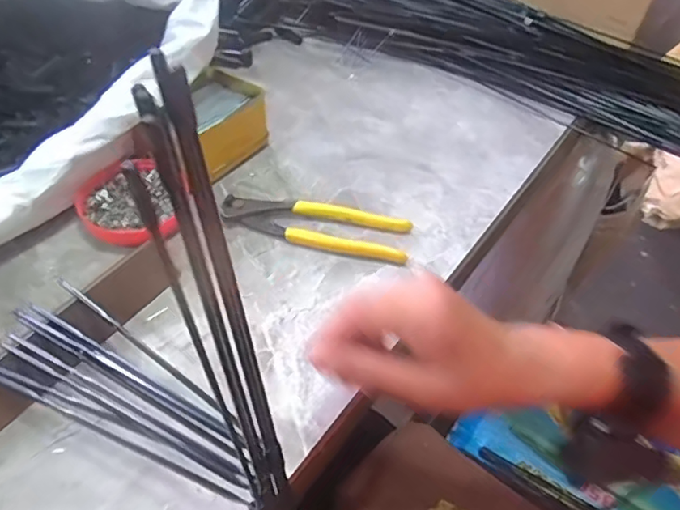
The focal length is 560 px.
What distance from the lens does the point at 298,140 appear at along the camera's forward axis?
1.941 feet

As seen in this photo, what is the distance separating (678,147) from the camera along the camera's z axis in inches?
24.27

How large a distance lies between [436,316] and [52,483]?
10.12 inches

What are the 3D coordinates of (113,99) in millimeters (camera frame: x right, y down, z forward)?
(-196, -135, 488)

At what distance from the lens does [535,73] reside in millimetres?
667

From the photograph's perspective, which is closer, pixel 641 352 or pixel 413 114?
pixel 641 352

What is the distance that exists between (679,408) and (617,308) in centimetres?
119.2

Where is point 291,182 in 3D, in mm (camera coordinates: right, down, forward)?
(-46, -70, 543)

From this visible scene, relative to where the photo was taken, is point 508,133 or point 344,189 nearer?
point 344,189

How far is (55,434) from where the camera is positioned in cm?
36.8

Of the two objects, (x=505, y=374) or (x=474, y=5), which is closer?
(x=505, y=374)

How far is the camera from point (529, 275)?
1.01m

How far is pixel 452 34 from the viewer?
69.4 cm

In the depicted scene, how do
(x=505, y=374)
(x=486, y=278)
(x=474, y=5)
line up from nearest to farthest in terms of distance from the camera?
(x=505, y=374) → (x=474, y=5) → (x=486, y=278)

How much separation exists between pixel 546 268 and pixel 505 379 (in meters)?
0.72

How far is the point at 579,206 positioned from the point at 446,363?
26.91 inches

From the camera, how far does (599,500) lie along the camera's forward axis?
110.4 centimetres

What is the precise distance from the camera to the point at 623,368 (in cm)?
34.8

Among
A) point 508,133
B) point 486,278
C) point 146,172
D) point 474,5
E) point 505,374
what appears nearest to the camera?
point 505,374

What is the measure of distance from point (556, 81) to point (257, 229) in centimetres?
41.2

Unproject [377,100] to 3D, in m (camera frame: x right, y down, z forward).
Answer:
(0.043, -0.177, 0.645)

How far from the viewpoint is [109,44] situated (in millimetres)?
548

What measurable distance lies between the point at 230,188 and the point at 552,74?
41.0cm
